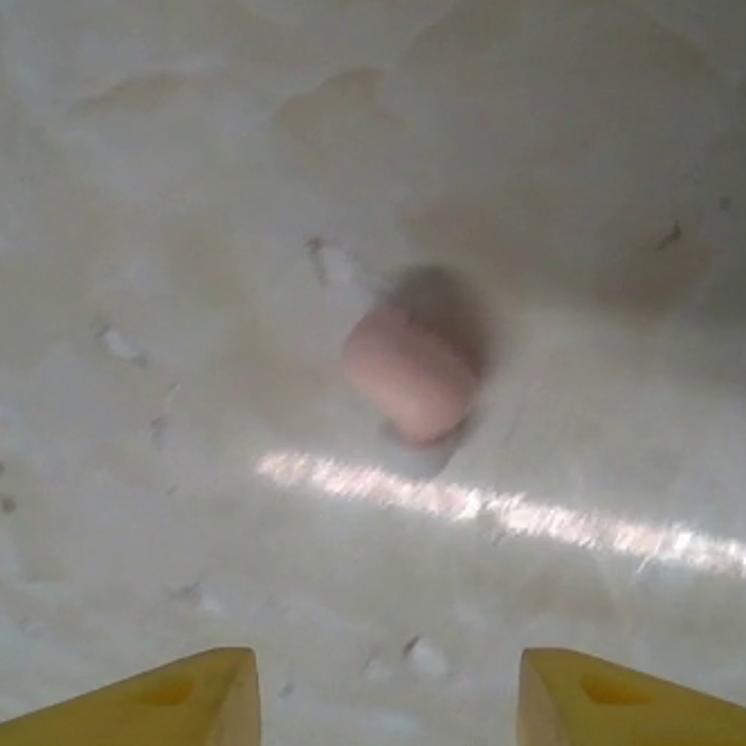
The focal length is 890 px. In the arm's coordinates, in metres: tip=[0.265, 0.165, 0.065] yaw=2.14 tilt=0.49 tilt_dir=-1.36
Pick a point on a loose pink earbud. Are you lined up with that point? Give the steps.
Loose pink earbud: at (412, 374)
Going straight down, the gripper lands at: (541, 494)
Error right in the picture ~ -0.017 m
Error up in the picture ~ 0.022 m
Picture right, in the arm's axes = (cos(yaw), sin(yaw)) = (cos(2.14), sin(2.14)) = (-0.539, 0.842)
Picture up, in the arm's axes = (-sin(yaw), cos(yaw)) = (-0.842, -0.539)
Move = error right * picture right + error up * picture up = -0.017 * (-0.539, 0.842) + 0.022 * (-0.842, -0.539) = (-0.009, -0.026) m
Target = tip + move = (0.265, 0.165) + (-0.009, -0.026) = (0.256, 0.139) m
Length of the move = sqrt((-0.009)**2 + (-0.026)**2) = 0.028 m
Lined up (within 0.02 m)? 0.028 >= 0.02, so no
